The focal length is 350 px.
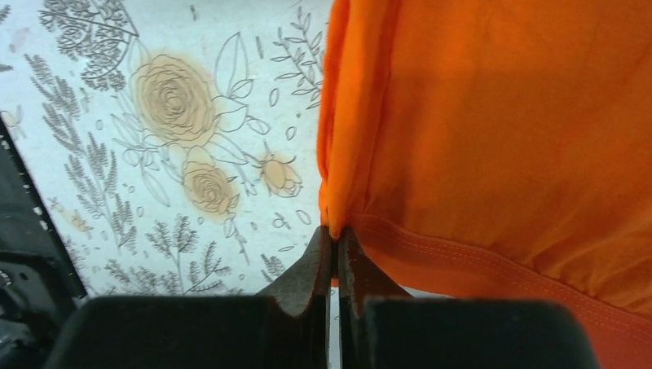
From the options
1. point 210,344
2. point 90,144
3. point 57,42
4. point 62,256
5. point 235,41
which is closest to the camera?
point 210,344

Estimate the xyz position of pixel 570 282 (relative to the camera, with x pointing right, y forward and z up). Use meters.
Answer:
(0.098, 0.136, -0.039)

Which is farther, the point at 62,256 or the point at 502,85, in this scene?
the point at 62,256

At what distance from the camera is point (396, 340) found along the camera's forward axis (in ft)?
0.10

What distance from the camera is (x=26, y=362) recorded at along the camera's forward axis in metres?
0.24

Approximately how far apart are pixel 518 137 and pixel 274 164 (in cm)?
9.6

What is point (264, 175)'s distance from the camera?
15.8 cm

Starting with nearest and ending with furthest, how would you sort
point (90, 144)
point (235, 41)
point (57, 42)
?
point (235, 41) → point (57, 42) → point (90, 144)

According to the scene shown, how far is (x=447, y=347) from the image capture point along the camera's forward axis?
30 millimetres

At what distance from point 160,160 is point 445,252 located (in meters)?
0.14

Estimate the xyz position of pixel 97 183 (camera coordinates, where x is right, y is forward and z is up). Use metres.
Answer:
(-0.121, 0.190, 0.000)

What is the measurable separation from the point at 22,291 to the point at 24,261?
0.100ft

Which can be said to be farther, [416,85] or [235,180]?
[235,180]

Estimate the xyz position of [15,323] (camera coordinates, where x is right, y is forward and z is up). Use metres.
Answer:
(-0.226, 0.260, -0.101)

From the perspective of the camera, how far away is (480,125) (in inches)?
4.69

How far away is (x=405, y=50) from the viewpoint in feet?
0.38

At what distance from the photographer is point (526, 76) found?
0.359 ft

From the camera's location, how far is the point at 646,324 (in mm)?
132

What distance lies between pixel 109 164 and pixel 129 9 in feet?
0.26

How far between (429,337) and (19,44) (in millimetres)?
214

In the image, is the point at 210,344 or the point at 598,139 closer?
the point at 210,344

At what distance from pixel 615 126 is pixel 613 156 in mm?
10

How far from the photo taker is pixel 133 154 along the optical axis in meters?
0.17
